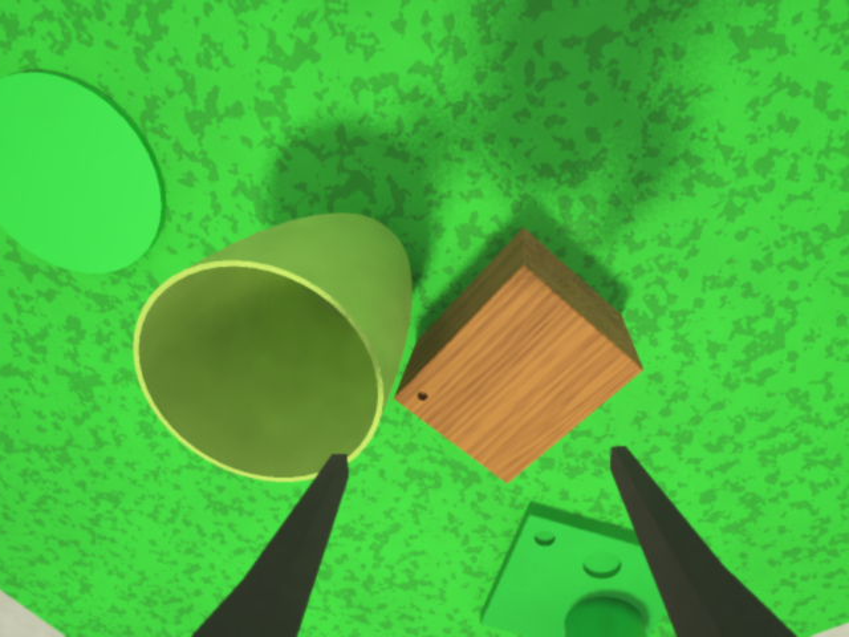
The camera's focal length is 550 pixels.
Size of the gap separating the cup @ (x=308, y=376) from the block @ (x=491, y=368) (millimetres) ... 9 millimeters
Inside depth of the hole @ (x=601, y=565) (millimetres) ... 4 millimeters
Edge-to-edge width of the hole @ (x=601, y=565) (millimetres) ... 21 millimeters
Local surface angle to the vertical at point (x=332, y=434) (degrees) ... 2 deg
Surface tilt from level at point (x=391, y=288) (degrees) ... 86 deg
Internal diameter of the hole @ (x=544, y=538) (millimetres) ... 12 millimeters
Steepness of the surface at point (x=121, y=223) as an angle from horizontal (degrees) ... 0 deg
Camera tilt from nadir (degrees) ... 26 deg
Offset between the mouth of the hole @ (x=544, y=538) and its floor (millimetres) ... 4 millimeters
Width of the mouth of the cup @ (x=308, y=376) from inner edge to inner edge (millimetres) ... 72 millimeters
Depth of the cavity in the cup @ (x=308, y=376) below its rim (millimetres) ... 99 millimeters
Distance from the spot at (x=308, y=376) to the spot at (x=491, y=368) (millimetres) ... 77 millimeters
